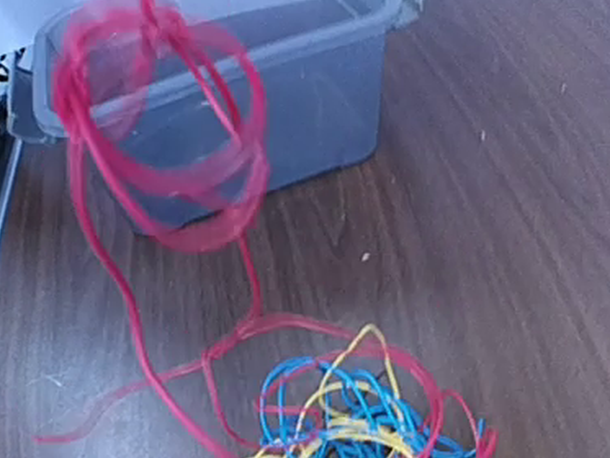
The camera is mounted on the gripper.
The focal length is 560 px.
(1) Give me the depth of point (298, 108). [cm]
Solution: 35.3
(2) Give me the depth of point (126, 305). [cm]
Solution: 36.4
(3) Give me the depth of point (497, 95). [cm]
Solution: 45.9
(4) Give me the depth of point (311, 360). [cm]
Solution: 32.5
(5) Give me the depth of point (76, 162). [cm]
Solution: 46.6
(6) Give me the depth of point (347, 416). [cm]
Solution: 29.9
